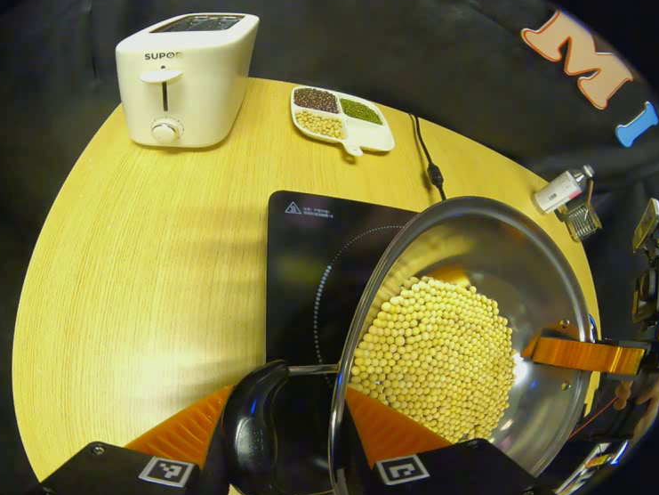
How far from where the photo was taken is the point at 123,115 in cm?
28.1

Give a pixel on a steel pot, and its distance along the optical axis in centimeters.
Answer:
(516, 282), 24.8 centimeters

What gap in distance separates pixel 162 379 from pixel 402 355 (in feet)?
0.614

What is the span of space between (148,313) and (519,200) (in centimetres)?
66.7

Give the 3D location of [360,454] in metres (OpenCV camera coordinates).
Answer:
(0.015, 0.079, 0.073)

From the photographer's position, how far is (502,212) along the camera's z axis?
19.9 centimetres

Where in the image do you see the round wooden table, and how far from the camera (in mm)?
(133, 282), 195 mm

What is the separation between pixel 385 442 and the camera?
0.260ft

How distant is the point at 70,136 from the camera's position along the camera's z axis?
1.128 feet

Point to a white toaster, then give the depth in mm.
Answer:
(185, 77), 196 mm

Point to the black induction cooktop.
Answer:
(307, 246)

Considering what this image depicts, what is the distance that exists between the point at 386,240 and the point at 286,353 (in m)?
0.144

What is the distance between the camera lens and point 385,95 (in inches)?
18.56

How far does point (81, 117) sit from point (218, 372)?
586 mm

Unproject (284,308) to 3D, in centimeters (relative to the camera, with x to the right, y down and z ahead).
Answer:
(-3.2, 4.9, 19.7)

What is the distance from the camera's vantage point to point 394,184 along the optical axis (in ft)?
1.216

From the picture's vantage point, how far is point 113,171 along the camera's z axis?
0.237 metres

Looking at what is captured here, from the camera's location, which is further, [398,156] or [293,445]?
[398,156]

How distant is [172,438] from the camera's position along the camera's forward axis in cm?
7.3

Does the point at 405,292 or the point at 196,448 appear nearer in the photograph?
the point at 196,448

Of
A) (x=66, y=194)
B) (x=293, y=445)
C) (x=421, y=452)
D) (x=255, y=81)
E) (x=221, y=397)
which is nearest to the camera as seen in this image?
(x=421, y=452)
